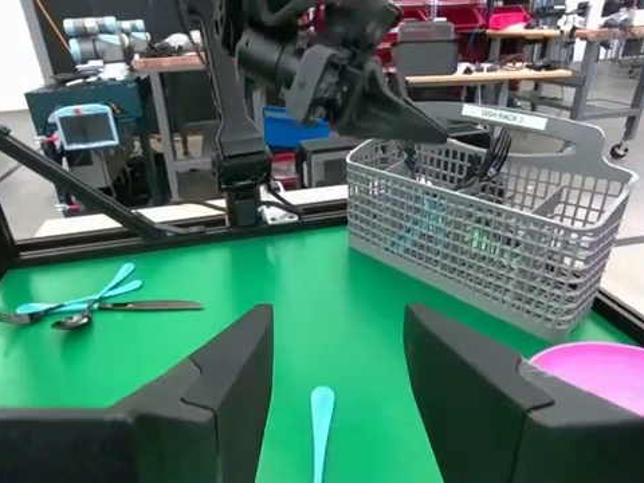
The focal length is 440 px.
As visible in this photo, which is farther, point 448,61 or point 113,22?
point 448,61

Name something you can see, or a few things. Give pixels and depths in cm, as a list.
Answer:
- blue handle (321, 430): 36.1 cm

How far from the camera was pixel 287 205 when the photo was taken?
2.367 ft

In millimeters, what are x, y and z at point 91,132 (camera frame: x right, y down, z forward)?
(-1282, -609, 2350)

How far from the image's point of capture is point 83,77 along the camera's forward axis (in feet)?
7.898

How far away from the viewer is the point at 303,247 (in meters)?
0.654

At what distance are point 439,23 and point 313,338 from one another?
3.248 m

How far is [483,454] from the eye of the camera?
0.070 meters

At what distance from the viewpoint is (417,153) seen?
0.595 meters

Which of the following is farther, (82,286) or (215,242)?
(215,242)

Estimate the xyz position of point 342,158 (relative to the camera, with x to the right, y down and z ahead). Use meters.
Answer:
(0.112, -0.460, 2.445)

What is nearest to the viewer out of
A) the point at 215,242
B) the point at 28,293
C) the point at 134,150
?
the point at 28,293

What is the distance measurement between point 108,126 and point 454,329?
104.43 inches

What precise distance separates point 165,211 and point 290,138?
2287 mm

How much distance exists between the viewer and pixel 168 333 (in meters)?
0.478

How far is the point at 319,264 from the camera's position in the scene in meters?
0.608

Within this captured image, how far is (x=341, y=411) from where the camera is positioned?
1.247ft

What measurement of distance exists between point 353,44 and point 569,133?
0.827ft
